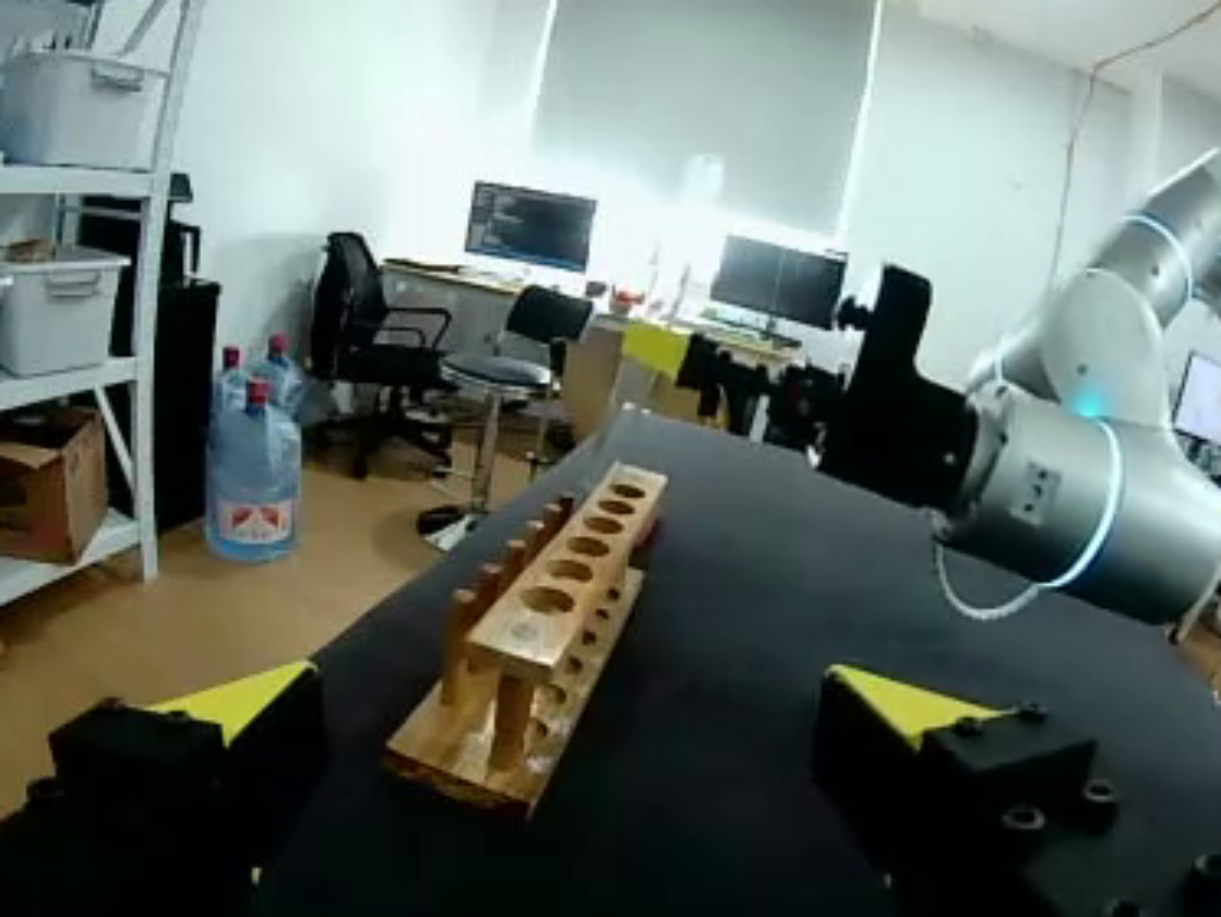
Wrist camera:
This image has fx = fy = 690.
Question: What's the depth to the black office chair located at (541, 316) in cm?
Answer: around 207.5cm

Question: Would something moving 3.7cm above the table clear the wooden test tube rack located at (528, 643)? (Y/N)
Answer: N

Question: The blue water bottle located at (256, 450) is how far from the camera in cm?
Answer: around 165.4cm

